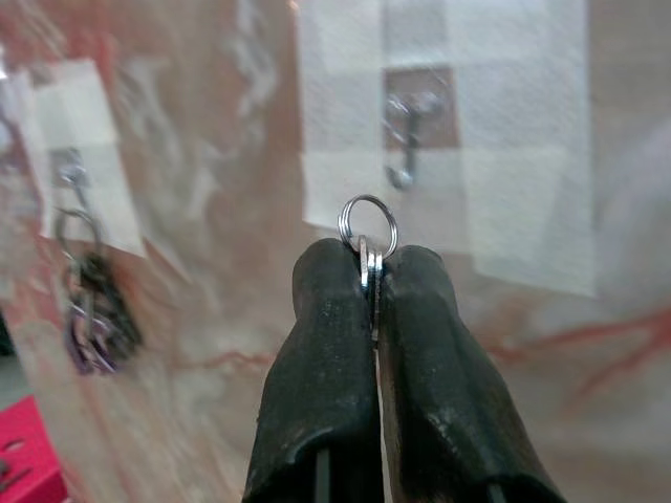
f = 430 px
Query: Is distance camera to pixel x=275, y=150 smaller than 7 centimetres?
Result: nope
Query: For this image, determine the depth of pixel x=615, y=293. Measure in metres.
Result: 0.11 metres
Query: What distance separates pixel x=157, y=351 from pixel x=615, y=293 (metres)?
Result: 0.23 metres
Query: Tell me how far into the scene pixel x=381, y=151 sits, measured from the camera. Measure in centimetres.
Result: 14 centimetres
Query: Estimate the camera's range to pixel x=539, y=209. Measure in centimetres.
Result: 12 centimetres
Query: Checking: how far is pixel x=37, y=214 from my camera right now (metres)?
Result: 0.28 metres
